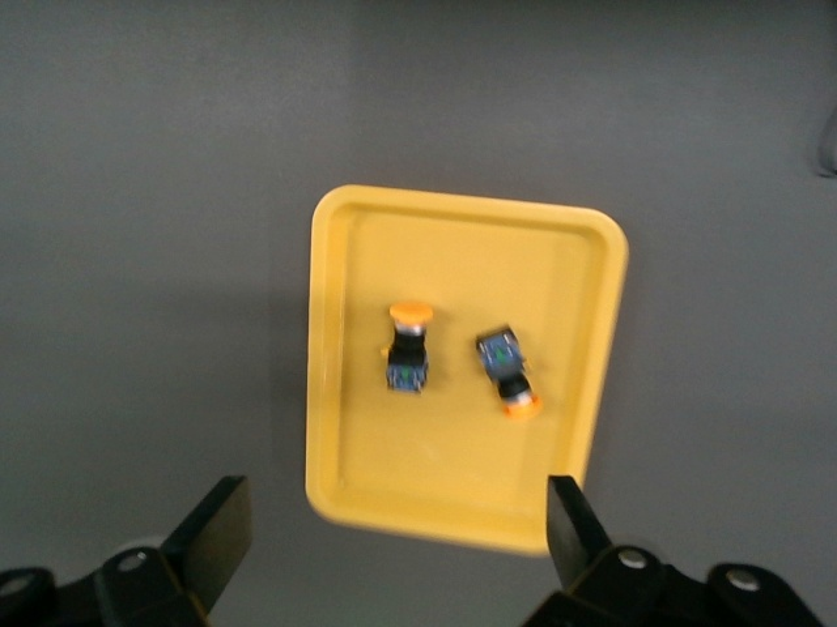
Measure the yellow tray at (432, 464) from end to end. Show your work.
True size ≈ 26.6 cm
Edges: (309, 349), (601, 387)
Size in the image = √((601 - 309)² + (387 - 349)²) = 294 px
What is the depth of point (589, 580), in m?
0.10
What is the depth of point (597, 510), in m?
0.51
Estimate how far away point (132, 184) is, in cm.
48.5
